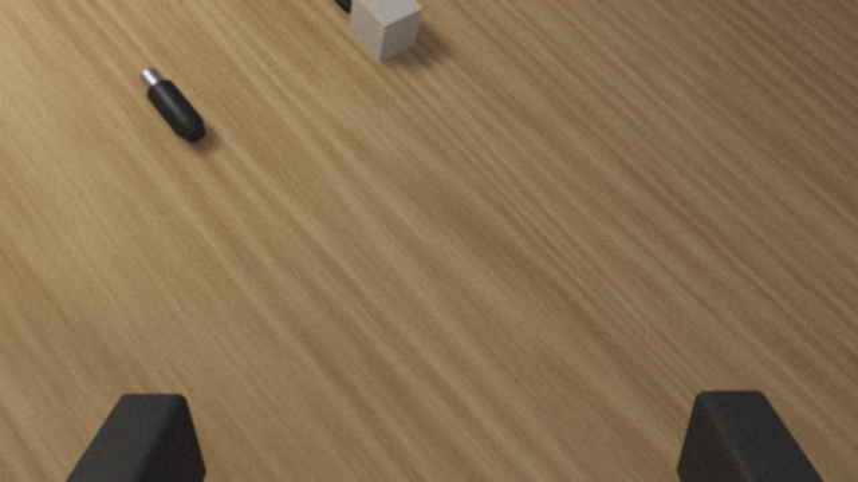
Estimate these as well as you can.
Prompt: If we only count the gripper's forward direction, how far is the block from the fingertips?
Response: About 11.5 inches

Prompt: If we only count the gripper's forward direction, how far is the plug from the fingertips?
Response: About 9.1 inches

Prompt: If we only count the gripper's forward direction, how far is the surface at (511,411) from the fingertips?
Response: About 5.4 inches

